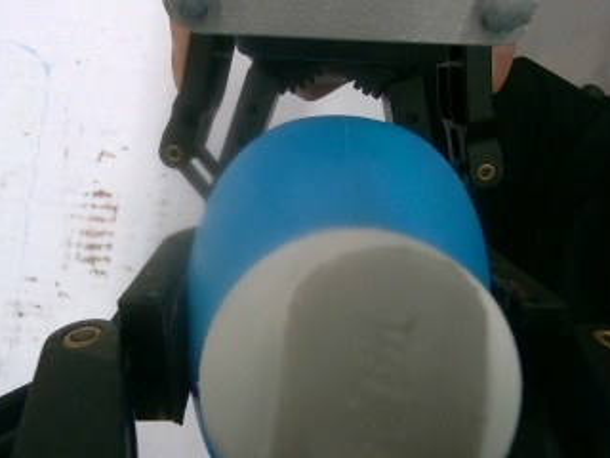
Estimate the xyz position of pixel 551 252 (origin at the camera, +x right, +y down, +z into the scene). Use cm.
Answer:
(23.9, 2.3, 41.7)

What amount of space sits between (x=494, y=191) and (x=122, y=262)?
38.7 cm

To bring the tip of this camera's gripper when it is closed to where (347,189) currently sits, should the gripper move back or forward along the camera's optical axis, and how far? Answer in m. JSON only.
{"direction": "back", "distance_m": 0.045}

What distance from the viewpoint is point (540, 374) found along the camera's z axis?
77 millimetres

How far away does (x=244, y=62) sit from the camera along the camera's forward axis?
34.8 centimetres

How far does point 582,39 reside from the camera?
3.401 ft

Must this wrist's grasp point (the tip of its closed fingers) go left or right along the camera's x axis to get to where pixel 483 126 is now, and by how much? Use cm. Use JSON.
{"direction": "right", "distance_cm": 4.7}

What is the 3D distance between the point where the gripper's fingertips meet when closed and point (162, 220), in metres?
0.26

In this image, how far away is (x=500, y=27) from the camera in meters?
0.08

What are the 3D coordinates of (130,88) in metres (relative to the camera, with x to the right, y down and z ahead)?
(-0.149, -0.120, 0.343)

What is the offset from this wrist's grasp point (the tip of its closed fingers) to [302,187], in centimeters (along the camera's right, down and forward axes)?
(-0.2, -1.5, -4.4)

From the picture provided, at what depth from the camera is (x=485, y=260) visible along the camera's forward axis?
0.259 feet

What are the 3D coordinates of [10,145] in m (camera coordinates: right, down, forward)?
(-0.254, -0.072, 0.338)

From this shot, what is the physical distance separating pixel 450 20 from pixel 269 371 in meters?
0.07

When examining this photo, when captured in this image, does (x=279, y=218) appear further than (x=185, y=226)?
No

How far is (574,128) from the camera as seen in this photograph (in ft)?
1.44

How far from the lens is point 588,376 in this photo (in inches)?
2.58

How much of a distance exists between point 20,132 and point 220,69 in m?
0.32

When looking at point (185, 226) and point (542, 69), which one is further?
point (542, 69)

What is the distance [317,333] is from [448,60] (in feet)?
0.33

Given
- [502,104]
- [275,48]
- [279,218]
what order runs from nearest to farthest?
[279,218], [275,48], [502,104]

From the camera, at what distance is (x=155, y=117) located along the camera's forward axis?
1.127 feet

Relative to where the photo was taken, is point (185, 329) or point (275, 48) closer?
point (185, 329)

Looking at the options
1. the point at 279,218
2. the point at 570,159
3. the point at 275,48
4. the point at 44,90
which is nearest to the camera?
the point at 279,218

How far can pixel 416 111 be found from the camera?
0.13 metres

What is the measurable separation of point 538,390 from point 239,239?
0.197 ft
